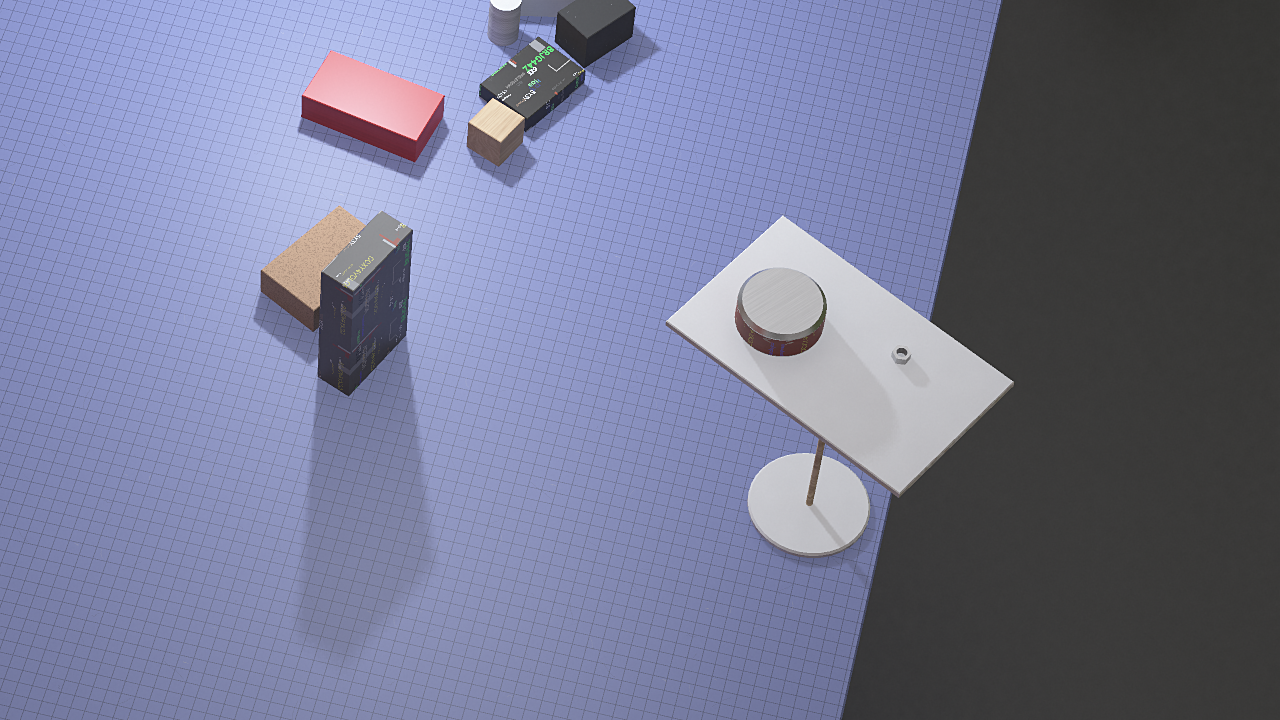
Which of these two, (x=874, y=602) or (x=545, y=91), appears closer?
(x=545, y=91)

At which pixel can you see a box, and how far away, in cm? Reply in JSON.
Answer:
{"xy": [594, 28], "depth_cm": 457.5}

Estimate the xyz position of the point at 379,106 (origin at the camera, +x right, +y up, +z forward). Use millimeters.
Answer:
(-272, 265, 4508)

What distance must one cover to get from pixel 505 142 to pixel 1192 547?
1.225 metres

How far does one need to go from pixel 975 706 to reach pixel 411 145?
3.617 ft

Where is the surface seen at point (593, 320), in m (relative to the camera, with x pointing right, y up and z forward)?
(-0.048, 0.040, 4.417)

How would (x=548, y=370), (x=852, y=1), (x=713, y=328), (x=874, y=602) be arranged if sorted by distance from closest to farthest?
1. (x=713, y=328)
2. (x=548, y=370)
3. (x=852, y=1)
4. (x=874, y=602)

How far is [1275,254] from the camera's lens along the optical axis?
556.5 centimetres

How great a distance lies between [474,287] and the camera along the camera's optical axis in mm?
4429

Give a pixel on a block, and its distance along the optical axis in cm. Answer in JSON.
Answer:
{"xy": [495, 132], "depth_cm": 449.4}

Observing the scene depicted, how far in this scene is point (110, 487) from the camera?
4.252 meters

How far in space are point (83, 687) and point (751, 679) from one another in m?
0.642

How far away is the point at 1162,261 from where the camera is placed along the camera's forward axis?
554.3 centimetres

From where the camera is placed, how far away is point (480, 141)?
4.510m

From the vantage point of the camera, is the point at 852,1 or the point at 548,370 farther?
the point at 852,1

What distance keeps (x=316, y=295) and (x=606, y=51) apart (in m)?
0.470

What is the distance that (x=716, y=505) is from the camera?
4.297 metres

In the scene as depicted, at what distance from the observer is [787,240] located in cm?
415.8

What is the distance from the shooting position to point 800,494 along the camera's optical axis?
4.303m
